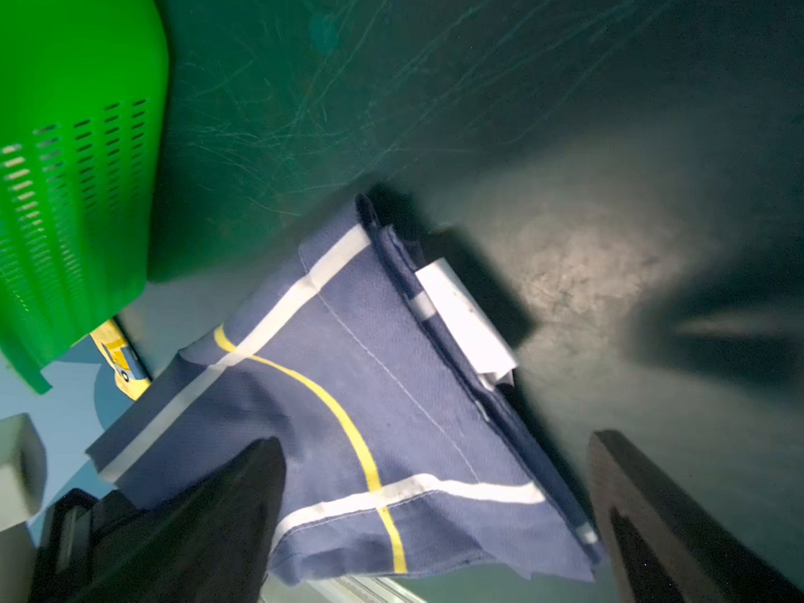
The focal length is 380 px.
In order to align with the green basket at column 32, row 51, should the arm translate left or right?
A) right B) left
B)
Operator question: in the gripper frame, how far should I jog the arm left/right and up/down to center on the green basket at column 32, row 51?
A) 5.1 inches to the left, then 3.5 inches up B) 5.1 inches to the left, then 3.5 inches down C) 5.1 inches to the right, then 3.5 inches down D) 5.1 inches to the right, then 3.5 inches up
A)
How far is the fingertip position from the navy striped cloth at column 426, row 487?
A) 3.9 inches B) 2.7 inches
A)
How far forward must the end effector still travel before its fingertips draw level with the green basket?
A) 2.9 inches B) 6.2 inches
A)
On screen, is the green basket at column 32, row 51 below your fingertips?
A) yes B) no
B)
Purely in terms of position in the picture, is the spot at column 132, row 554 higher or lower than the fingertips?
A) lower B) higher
A)
